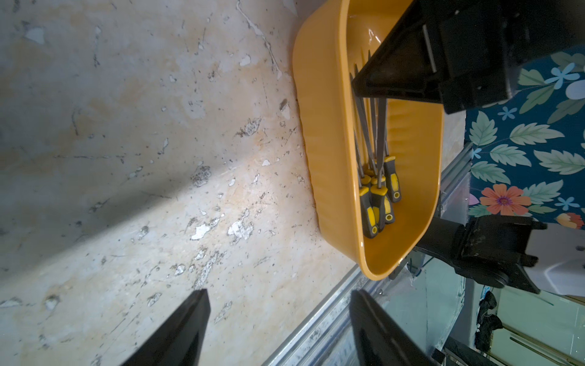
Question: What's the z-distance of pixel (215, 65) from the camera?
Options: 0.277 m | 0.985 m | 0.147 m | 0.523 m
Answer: 0.147 m

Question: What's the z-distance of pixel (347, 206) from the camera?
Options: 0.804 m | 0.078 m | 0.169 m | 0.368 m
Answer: 0.169 m

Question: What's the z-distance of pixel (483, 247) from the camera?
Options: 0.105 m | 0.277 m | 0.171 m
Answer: 0.277 m

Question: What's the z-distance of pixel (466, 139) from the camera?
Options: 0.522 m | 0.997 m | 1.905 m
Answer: 0.522 m

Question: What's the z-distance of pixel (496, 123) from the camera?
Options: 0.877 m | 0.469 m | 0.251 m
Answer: 0.469 m

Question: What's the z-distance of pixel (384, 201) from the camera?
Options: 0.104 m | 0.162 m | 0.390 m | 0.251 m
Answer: 0.251 m

